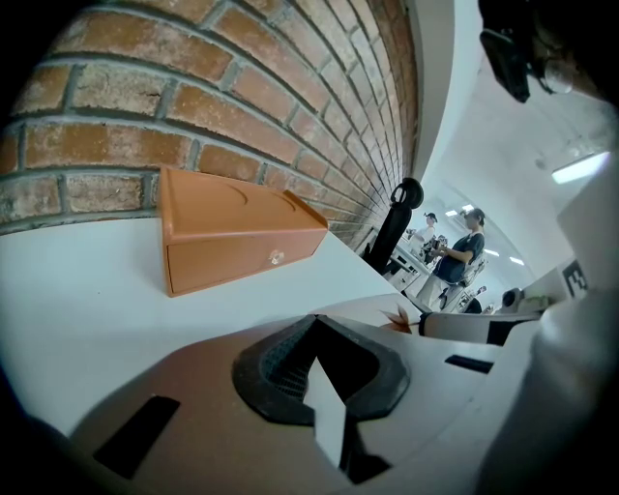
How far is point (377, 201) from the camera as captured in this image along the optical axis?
3.290 ft

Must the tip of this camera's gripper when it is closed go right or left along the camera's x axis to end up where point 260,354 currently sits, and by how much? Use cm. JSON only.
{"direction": "left", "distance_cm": 3.3}

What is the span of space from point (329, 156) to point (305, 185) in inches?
3.93

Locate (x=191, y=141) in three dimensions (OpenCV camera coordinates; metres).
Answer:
(-0.156, -0.136, 0.133)

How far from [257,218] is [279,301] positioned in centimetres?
10.6

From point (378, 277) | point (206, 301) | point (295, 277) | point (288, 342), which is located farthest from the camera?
point (378, 277)

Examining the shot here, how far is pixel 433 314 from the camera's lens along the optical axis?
88mm

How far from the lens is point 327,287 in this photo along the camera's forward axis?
0.245 metres

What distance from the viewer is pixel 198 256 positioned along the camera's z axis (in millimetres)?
104

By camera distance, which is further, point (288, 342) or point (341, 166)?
point (341, 166)

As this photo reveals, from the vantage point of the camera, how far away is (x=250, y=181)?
0.242 m

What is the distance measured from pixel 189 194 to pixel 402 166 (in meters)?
1.229

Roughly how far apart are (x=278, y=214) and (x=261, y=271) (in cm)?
8.5

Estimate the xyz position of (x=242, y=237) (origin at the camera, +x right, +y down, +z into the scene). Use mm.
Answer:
(-66, -8, 130)

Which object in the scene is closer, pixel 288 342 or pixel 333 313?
pixel 288 342

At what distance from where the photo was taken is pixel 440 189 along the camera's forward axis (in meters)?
2.198

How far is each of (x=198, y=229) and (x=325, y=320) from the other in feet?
0.390

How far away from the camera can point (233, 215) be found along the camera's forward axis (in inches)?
5.63

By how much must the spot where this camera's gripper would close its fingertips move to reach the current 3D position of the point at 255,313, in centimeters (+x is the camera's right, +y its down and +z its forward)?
(-6.9, 2.0, 3.4)

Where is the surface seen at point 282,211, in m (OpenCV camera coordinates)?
(-0.046, -0.055, 0.226)

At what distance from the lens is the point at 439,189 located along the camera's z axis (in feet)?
7.172

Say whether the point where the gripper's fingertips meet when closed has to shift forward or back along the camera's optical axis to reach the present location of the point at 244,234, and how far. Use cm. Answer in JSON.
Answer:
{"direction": "forward", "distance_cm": 2.0}

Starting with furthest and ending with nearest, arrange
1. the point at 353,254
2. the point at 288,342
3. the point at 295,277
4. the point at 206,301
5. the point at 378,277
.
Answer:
the point at 353,254, the point at 378,277, the point at 295,277, the point at 206,301, the point at 288,342

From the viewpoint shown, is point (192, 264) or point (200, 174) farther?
point (200, 174)

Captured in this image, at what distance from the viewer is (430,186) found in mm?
2145

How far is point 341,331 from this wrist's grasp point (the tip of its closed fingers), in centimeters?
3.0

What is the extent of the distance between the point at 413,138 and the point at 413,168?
1.793 feet
